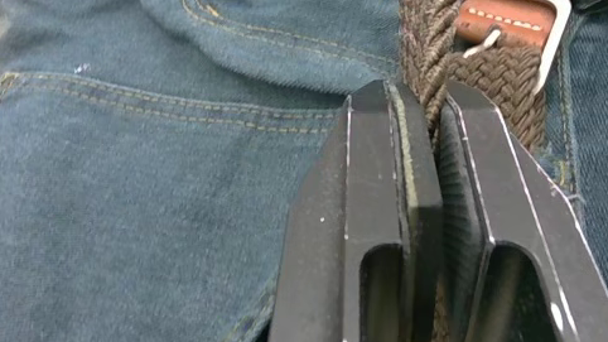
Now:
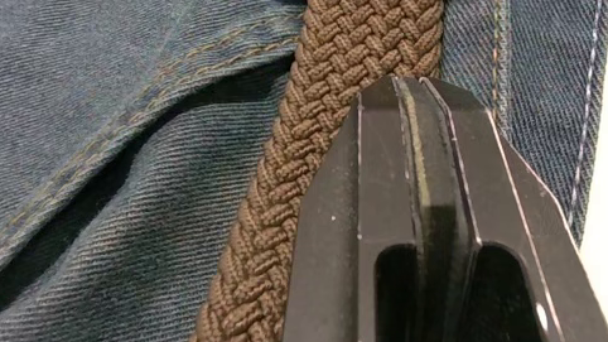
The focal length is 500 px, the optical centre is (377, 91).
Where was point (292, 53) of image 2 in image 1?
hidden
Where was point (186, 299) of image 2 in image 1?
out of view
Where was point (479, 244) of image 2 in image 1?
on the gripper
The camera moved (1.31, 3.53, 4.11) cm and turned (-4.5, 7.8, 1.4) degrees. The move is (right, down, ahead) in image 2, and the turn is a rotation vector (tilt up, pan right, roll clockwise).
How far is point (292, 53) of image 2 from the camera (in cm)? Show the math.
Match in image 1: hidden, so can't triangulate
Depth by eye ≈ 10.9 cm
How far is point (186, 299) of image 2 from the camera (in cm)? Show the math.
Match in image 1: out of view, so can't triangulate
Depth by eye ≈ 8.8 cm
